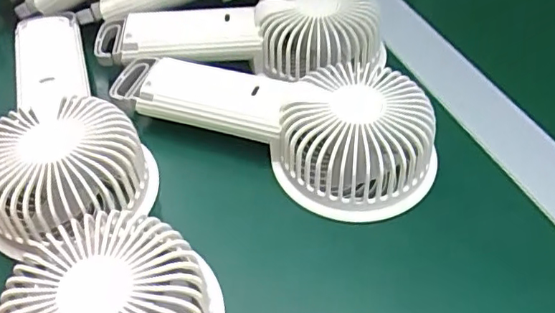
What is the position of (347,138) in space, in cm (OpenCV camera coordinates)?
(3.5, -0.9, 27.8)

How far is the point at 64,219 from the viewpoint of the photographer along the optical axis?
24.9 cm

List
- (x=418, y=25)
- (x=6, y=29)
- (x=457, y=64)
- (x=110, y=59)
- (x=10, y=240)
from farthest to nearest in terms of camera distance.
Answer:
(x=457, y=64) → (x=418, y=25) → (x=6, y=29) → (x=110, y=59) → (x=10, y=240)

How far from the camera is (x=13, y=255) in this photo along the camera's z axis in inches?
10.61

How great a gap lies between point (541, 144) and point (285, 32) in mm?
795

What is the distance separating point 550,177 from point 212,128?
2.797 ft

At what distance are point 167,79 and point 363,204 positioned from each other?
0.476 ft

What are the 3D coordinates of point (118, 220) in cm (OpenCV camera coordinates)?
(-7.0, 2.8, 24.5)

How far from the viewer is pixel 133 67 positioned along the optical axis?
0.337m

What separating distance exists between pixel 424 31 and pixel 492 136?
1.221ft

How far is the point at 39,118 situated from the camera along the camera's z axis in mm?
277

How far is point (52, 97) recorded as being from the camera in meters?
0.289

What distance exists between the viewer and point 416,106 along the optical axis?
0.281 meters

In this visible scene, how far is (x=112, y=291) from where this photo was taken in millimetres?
210

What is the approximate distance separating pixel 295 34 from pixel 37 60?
0.156 metres

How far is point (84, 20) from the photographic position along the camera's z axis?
0.355 metres

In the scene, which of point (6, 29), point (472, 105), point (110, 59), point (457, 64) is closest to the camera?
point (110, 59)

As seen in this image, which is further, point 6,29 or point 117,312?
point 6,29

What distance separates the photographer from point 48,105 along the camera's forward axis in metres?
0.284

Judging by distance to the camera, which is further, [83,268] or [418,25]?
[418,25]

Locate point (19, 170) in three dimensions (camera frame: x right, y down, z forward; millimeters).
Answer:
(-118, 6, 256)
